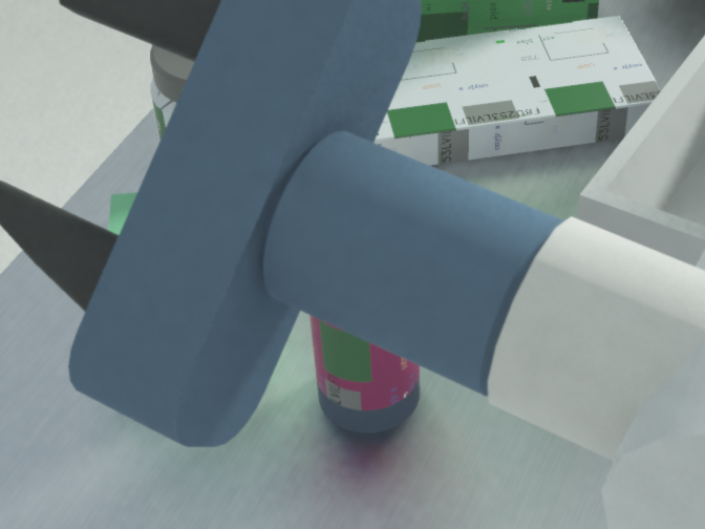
What's the range from the camera to point (x=82, y=277)?
Answer:
39.2 cm
From the camera, how far is point (x=492, y=57)?
Answer:
72.4 cm
Could you estimate how much farther point (x=29, y=72) is from the camera than point (x=333, y=185)?
Answer:
168.2 cm
